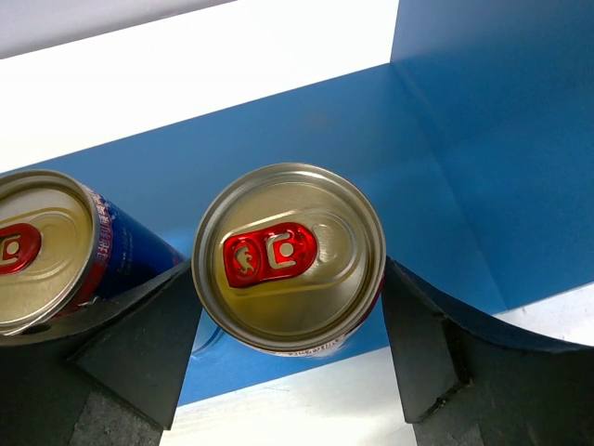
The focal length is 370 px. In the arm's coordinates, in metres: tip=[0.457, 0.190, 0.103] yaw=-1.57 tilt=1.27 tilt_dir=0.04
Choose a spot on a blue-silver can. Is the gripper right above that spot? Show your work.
Blue-silver can: at (43, 245)
Spot straight below the gripper: (291, 266)
Offset right in the picture ≈ -0.059 m
Offset up in the picture ≈ -0.009 m, after correcting for the viewing angle (in raw pixels, the point is above the landing spot)
Picture right, in the arm's axes = (cos(yaw), sin(yaw)) = (cos(-1.57), sin(-1.57)) = (0.001, -1.000)
Picture up, in the arm's axes = (-sin(yaw), cos(yaw)) = (1.000, 0.001)
Move = offset right × picture right + offset up × picture up = -0.059 × (0.001, -1.000) + (-0.009) × (1.000, 0.001) = (-0.009, 0.059) m
Target = tip + move = (0.457, 0.190) + (-0.009, 0.059) = (0.448, 0.249) m
Length of the move = √((-0.009)² + 0.059²) = 0.060 m
Lined up (within 0.02 m)? 0.060 ≥ 0.02, so no
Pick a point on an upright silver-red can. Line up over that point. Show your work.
Upright silver-red can: at (287, 255)
Spot straight below the gripper: (291, 266)
Offset right in the picture ≈ 0.005 m
Offset up in the picture ≈ -0.006 m, after correcting for the viewing angle (in raw pixels, the point is above the landing spot)
Picture right, in the arm's axes = (cos(yaw), sin(yaw)) = (cos(-1.57), sin(-1.57)) = (0.001, -1.000)
Picture up, in the arm's axes = (-sin(yaw), cos(yaw)) = (1.000, 0.001)
Move = offset right × picture right + offset up × picture up = 0.005 × (0.001, -1.000) + (-0.006) × (1.000, 0.001) = (-0.006, -0.005) m
Target = tip + move = (0.457, 0.190) + (-0.006, -0.005) = (0.451, 0.185) m
Length of the move = √((-0.006)² + (-0.005)²) = 0.008 m
Lined up before moving (within 0.02 m)? 0.008 < 0.02, so yes
